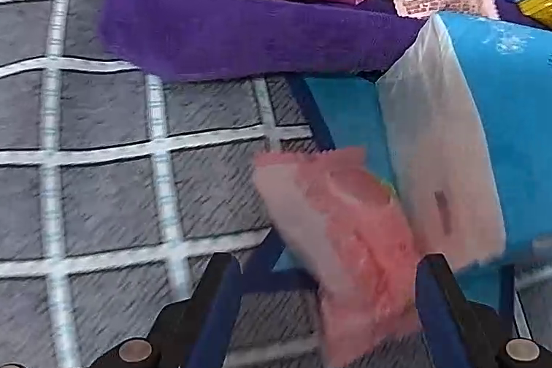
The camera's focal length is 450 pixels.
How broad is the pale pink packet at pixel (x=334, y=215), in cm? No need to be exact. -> 4 cm
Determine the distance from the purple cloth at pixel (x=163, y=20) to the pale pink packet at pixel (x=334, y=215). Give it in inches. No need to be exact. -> 3 in
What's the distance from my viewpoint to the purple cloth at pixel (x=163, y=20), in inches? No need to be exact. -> 6 in
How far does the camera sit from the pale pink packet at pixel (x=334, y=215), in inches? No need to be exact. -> 5 in
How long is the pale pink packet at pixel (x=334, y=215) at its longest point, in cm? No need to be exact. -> 6 cm
